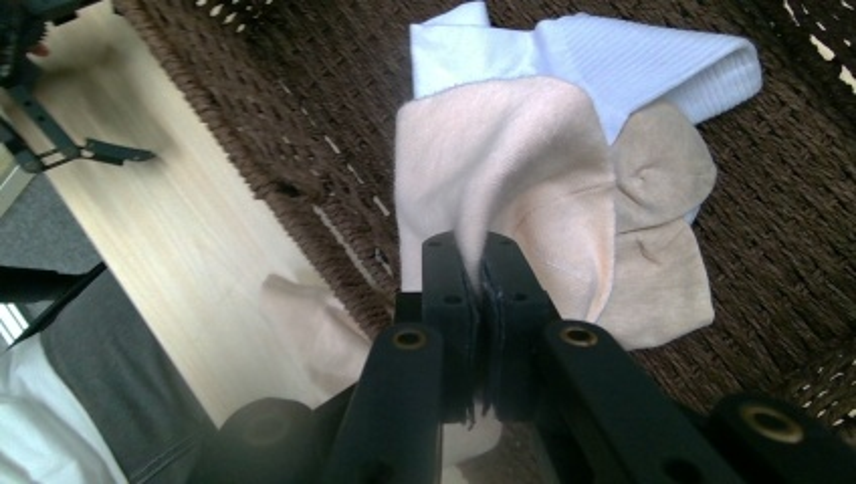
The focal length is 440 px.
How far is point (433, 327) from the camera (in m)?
0.074
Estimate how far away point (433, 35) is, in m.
0.266
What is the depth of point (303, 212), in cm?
18.9
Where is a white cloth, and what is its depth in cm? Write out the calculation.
Pixel: (636, 65)
Endpoints: (411, 51), (743, 99)
Apparent size = √((743 − 411)² + (99 − 51)²) = 335 px
Actual size ≈ 18.7 cm
Distance from the camera = focal length × actual size / apparent size = 440 × 18.7 / 335 = 24.6 cm
